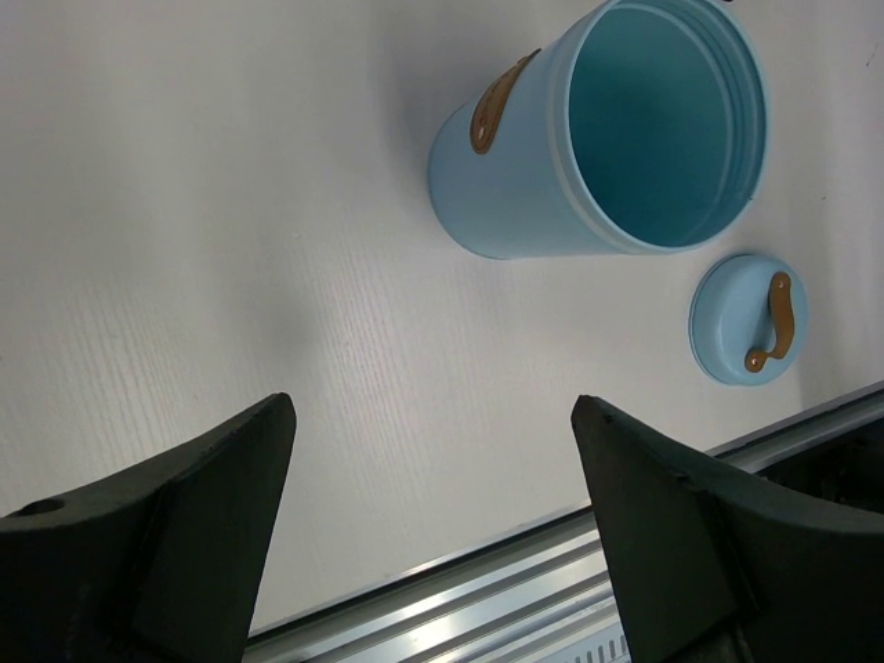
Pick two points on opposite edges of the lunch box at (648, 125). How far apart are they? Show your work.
Actual span ≈ 17.2 cm
Edges: (438, 134), (765, 121)
Span in pixels = √((765 - 438)² + (134 - 121)²) = 327 px
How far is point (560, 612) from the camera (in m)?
0.417
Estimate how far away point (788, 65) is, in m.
0.433
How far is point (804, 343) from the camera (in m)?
0.479
